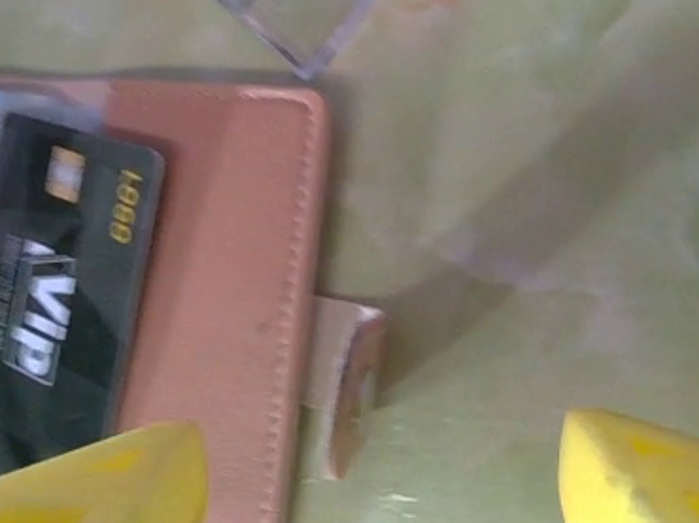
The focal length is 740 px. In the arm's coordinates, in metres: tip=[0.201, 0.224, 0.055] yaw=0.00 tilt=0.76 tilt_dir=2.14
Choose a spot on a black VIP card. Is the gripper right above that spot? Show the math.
Black VIP card: pixel (70, 278)
Going straight down, the gripper lands at: (494, 405)
Gap right in the picture ≈ -0.096 m
Gap up in the picture ≈ 0.026 m
Picture right, in the arm's axes = (cos(yaw), sin(yaw)) = (cos(0.00), sin(0.00)) = (1.000, 0.000)
Picture up, in the arm's axes = (-sin(yaw), cos(yaw)) = (0.000, 1.000)
Move = gap right · picture right + gap up · picture up = -0.096 · (1.000, 0.000) + 0.026 · (0.000, 1.000) = (-0.096, 0.026) m
New position = tip + move = (0.201, 0.224) + (-0.096, 0.026) = (0.105, 0.250) m
Distance to move = √((-0.096)² + 0.026²) = 0.099 m
Lined up (within 0.02 m)? 0.099 ≥ 0.02, so no
